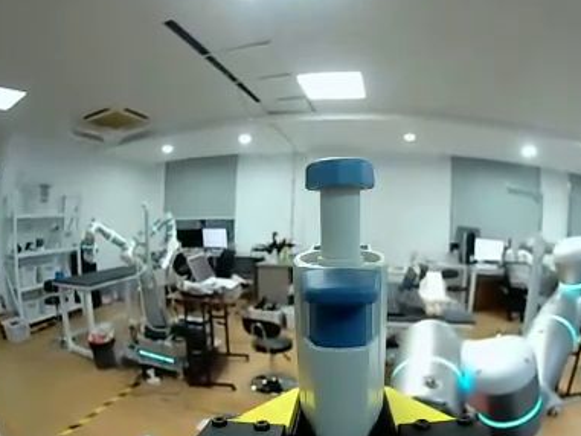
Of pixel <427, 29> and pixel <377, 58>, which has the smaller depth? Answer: Pixel <427, 29>
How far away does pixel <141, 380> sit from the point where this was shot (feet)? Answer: 7.4 ft
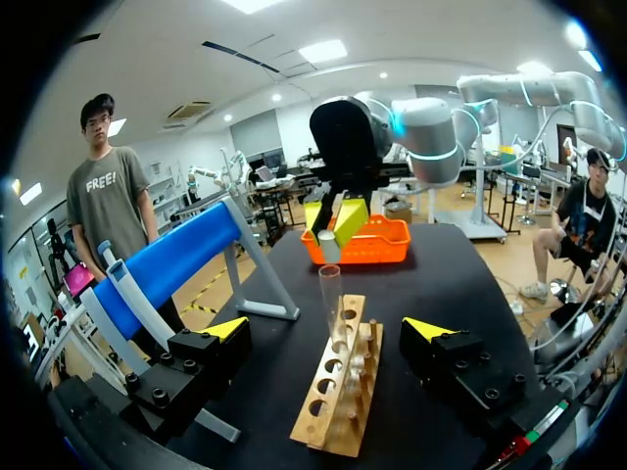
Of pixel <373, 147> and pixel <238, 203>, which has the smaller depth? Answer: Pixel <373, 147>
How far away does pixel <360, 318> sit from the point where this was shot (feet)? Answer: 0.9 ft
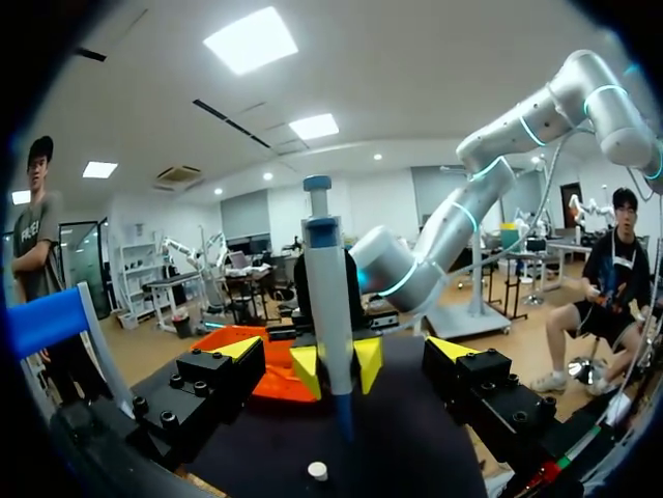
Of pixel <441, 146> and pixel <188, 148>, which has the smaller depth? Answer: Pixel <188, 148>
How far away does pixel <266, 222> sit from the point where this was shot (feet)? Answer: 17.9 ft
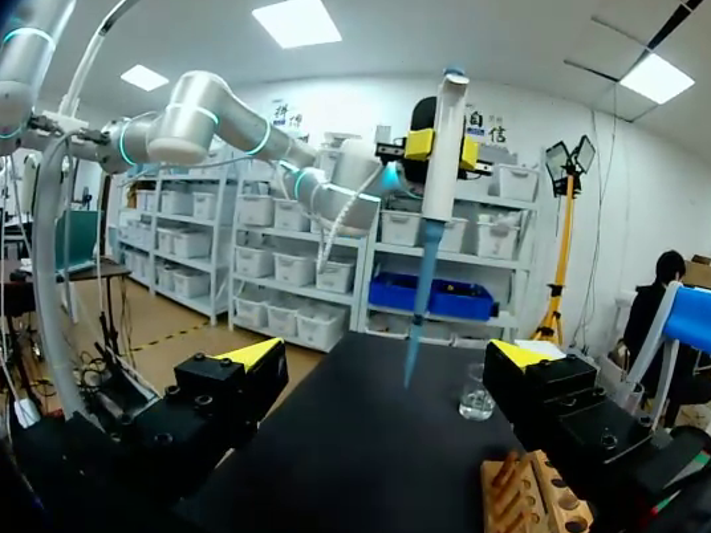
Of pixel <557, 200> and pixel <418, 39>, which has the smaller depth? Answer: Pixel <418, 39>
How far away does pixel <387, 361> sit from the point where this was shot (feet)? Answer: 2.0 ft
